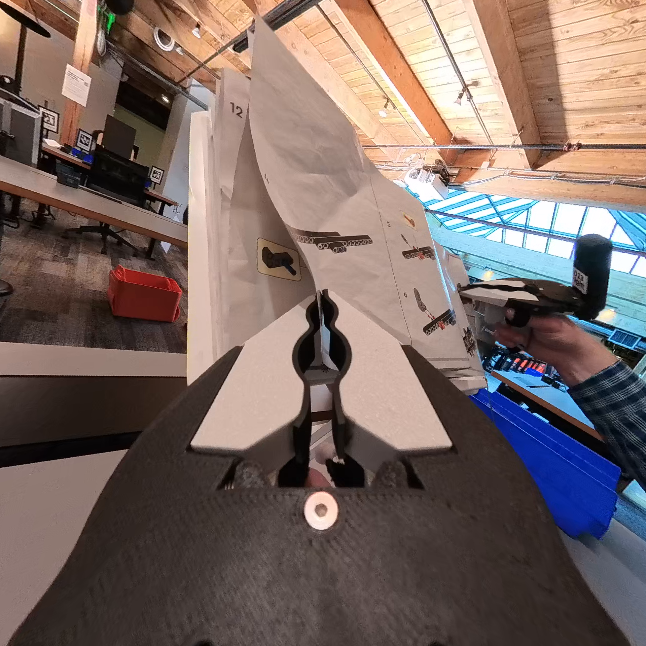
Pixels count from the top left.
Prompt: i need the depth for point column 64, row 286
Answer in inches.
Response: 77.3 inches.

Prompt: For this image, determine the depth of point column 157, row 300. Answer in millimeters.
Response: 1998 millimeters.

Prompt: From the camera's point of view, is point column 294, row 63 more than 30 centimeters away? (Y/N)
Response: N.

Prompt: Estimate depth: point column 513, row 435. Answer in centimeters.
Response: 49.0 centimeters.

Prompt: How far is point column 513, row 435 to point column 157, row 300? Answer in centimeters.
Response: 220.2 centimeters.

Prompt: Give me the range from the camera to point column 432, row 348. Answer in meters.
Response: 0.227 meters.

